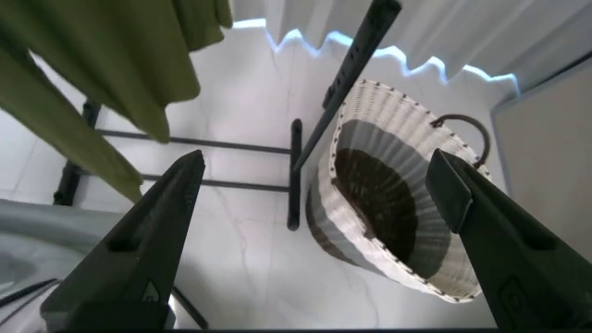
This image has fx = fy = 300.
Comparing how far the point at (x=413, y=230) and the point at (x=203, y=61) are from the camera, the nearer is the point at (x=413, y=230).
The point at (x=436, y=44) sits 123.4 cm from the camera.
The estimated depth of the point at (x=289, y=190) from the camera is 105.3 cm.
